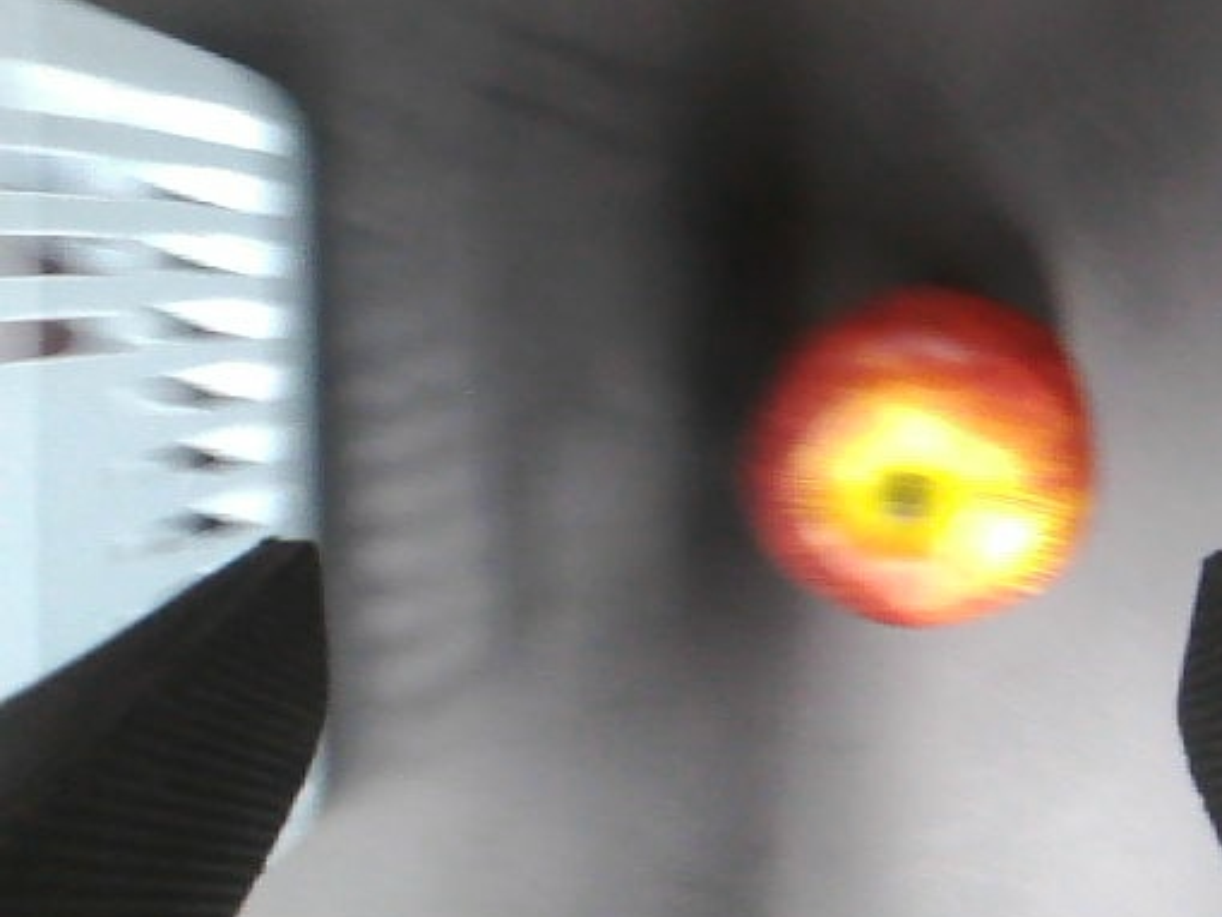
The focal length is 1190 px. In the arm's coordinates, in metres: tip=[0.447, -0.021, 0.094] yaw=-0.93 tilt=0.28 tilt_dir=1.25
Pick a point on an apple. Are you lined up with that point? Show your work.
Apple: pixel (920, 445)
Spot straight below the gripper: (867, 407)
Error right in the image ≈ 0.010 m
Error up in the image ≈ -0.006 m
Image right, in the arm's axes = (cos(yaw), sin(yaw)) = (cos(-0.93), sin(-0.93)) = (0.598, -0.802)
Image up, in the arm's axes = (-sin(yaw), cos(yaw)) = (0.802, 0.598)
Move = error right · image right + error up · image up = 0.010 · (0.598, -0.802) + (-0.006) · (0.802, 0.598) = (0.001, -0.012) m
Goal = tip + move = (0.447, -0.021) + (0.001, -0.012) = (0.448, -0.033) m
Distance to move = √(0.001² + (-0.012)²) = 0.012 m
Lined up (within 0.02 m)? 0.012 < 0.02, so yes
